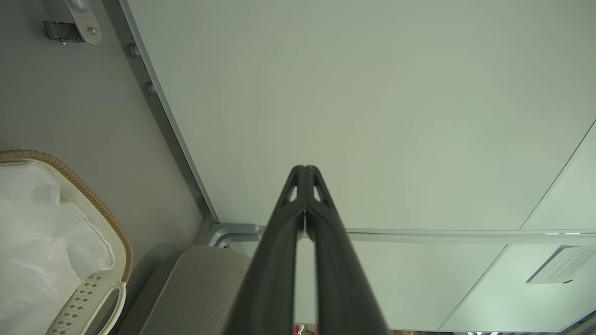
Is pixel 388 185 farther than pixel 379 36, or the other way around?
pixel 388 185

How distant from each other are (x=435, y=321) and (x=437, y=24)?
1.50 m

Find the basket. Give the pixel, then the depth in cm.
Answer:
(70, 186), 31.9 cm

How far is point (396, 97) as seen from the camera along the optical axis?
1.769 ft

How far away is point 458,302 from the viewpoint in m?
1.06

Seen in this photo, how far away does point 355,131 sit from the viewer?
60.9 centimetres

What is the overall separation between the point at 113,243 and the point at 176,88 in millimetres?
388

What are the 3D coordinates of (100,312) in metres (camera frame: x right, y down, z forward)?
(-0.336, 0.259, 0.362)

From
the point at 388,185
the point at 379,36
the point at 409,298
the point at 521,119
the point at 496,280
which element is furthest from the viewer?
the point at 409,298

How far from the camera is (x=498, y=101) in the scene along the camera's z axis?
51.0 centimetres

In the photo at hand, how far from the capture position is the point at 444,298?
106.3 cm

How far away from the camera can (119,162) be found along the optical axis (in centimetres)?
54.8

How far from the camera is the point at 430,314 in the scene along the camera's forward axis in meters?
1.19

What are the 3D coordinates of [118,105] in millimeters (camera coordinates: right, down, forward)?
(-446, -135, 546)

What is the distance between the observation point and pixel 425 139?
0.59 metres

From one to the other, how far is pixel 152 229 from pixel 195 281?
0.21 m

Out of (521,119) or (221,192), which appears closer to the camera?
(521,119)

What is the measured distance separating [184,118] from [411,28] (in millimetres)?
598
